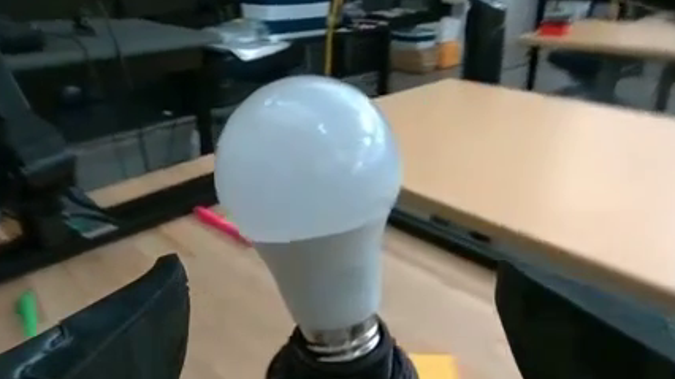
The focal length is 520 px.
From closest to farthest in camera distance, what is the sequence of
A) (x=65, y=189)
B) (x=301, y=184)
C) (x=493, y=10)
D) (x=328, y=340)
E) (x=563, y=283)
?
(x=563, y=283) → (x=301, y=184) → (x=328, y=340) → (x=65, y=189) → (x=493, y=10)

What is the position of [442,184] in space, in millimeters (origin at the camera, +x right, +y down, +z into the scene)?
(174, -8, 873)

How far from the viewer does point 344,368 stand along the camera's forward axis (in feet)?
0.53

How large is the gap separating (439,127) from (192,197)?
0.61 meters

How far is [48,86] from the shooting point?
33.50 inches

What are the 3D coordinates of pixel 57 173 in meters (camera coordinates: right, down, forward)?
(-0.327, -0.019, 0.576)

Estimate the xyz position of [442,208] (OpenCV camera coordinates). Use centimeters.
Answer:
(16.3, 3.0, 81.4)

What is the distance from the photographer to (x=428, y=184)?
2.868 ft

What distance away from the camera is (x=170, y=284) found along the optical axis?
8.9 centimetres

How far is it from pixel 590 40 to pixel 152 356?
8.411 ft

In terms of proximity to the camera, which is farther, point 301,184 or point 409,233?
point 409,233

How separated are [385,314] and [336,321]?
388mm

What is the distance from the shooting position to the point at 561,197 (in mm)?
820

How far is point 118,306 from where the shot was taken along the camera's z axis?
0.255ft

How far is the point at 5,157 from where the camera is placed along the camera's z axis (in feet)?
1.77

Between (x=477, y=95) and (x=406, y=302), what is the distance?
3.124 feet

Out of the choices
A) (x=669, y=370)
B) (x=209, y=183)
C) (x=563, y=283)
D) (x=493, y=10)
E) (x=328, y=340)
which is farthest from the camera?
(x=493, y=10)

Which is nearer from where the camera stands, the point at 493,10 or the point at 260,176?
the point at 260,176

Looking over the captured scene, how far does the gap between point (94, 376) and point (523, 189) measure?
85.7 centimetres

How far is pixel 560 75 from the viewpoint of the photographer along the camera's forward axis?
357.3 centimetres

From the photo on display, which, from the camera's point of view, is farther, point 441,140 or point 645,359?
point 441,140

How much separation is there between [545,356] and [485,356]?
0.42m

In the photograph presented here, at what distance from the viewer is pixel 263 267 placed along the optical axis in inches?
23.99
